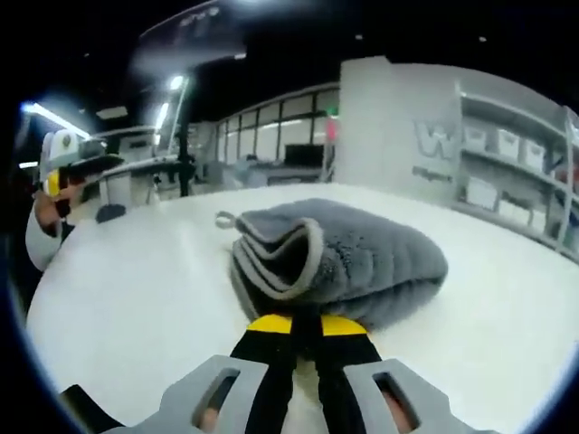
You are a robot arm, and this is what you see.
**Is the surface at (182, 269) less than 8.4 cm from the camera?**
no

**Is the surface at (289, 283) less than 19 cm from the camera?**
yes

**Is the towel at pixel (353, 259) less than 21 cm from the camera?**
yes

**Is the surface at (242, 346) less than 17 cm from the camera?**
yes

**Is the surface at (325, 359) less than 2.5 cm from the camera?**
no

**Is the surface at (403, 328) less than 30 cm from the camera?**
yes

